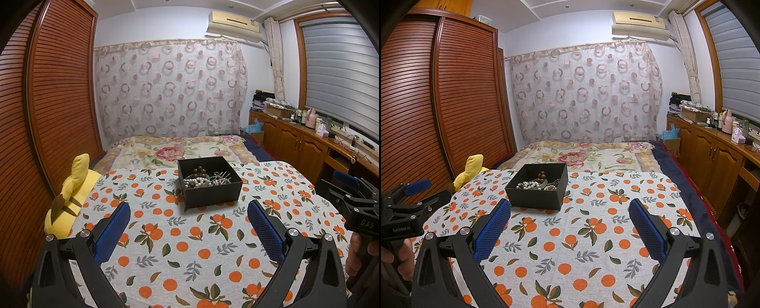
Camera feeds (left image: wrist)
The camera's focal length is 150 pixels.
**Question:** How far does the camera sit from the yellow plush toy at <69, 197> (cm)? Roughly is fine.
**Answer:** 38 cm

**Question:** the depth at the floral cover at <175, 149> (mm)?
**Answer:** 1296 mm

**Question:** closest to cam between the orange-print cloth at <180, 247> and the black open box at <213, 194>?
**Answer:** the orange-print cloth

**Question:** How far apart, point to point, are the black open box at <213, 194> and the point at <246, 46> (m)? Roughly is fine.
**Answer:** 2.54 m

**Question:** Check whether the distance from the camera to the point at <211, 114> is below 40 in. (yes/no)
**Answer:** no

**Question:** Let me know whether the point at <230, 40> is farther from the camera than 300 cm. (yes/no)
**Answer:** no

